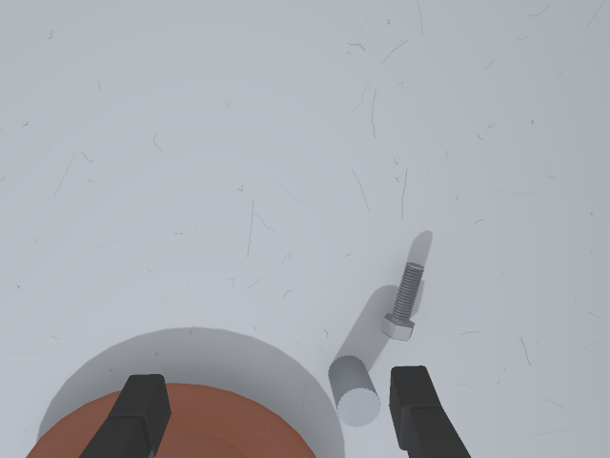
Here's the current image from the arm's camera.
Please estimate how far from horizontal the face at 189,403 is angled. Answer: 19°
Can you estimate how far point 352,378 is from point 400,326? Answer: 0.037 meters
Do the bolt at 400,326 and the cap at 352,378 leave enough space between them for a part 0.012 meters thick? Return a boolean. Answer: True
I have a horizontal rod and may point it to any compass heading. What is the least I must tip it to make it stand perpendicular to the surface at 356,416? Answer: 90°
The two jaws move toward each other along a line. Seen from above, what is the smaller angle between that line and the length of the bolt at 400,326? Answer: 75°
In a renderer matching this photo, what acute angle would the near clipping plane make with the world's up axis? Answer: 77°
